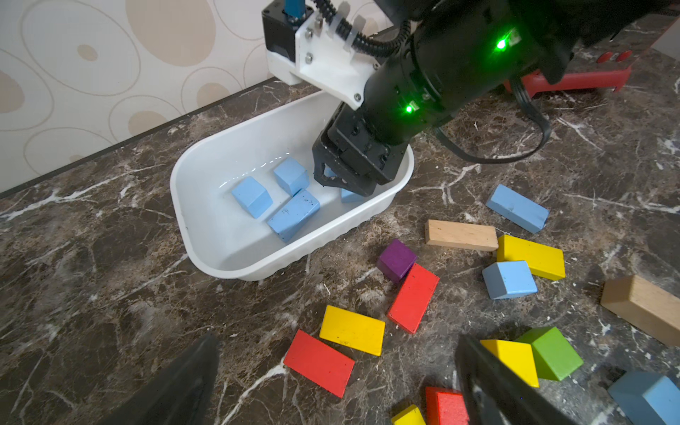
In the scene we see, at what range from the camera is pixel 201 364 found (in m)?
0.082

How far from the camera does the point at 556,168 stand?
0.324 meters

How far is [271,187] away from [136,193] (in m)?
0.184

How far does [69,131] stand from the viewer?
1.132ft

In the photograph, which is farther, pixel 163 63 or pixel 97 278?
pixel 163 63

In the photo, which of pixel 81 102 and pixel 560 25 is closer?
pixel 560 25

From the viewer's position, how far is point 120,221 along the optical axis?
302 mm

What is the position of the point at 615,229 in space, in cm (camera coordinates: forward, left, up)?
(28.4, -33.3, -2.0)

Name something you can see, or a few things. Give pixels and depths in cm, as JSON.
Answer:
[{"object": "white tub", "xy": [206, 157], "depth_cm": 27.9}]

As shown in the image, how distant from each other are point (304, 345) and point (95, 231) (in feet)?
0.975

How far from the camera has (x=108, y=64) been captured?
320mm

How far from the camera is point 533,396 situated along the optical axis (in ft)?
0.211

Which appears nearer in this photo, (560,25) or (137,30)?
(560,25)

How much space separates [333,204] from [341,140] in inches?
5.00

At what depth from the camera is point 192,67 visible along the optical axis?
37.7cm

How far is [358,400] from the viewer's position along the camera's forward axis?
0.216m

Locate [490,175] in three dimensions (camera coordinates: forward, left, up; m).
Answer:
(0.322, -0.207, 0.046)

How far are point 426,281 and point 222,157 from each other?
0.889ft
